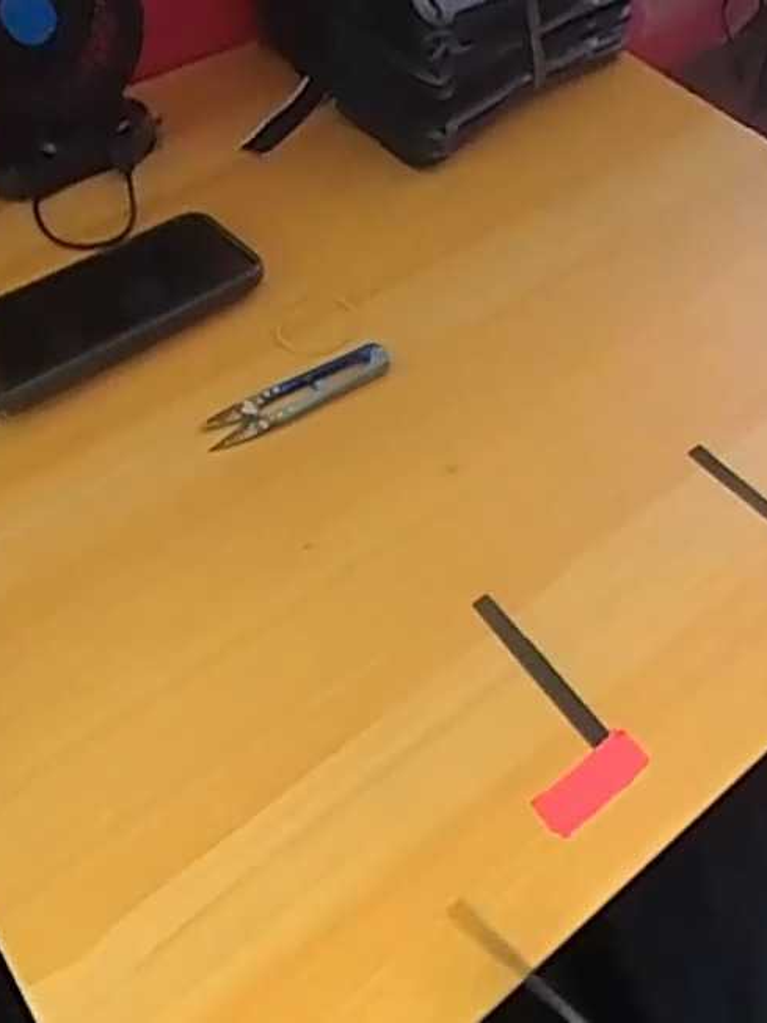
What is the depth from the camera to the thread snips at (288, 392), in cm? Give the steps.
Edges: (207, 431), (387, 350)
True size across the view ≈ 10.2 cm
Apparent size = sqrt((387 - 207)^2 + (431 - 350)^2) = 197 px
Focal length ≈ 930 px
Depth = focal length * true size / apparent size = 930 * 10.2 / 197 = 48.2 cm
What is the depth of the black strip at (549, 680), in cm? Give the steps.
Edges: (478, 598), (601, 741)
True size across the view ≈ 8.2 cm
Apparent size = sqrt((601 - 478)^2 + (741 - 598)^2) = 189 px
Depth = focal length * true size / apparent size = 930 * 8.2 / 189 = 40.3 cm
